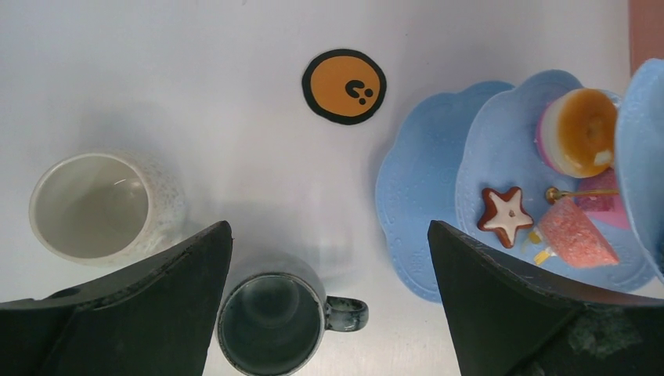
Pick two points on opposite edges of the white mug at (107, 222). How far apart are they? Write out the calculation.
Actual size ≈ 8.0 cm
Opposite edges: (107, 150), (107, 265)
Apparent size = 265 − 150 = 115 px
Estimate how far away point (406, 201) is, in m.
0.36
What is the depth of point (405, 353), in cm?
35.8
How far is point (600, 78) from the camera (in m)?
0.42
